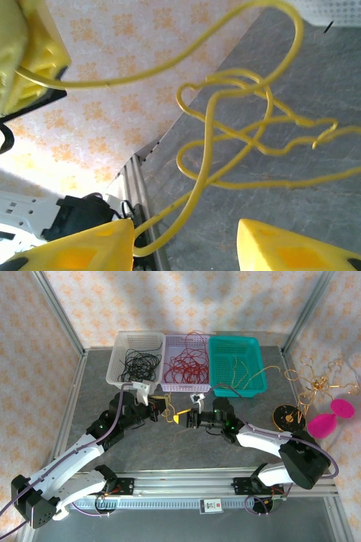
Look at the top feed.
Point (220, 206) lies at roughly thirty-five centimetres from the camera.
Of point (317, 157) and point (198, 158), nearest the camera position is point (317, 157).
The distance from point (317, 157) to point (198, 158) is twenty-two centimetres.
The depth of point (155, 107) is sixty-nine centimetres.
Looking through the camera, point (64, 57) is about ten centimetres away.
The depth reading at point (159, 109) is sixty-nine centimetres.
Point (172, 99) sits sixty-nine centimetres from the camera.
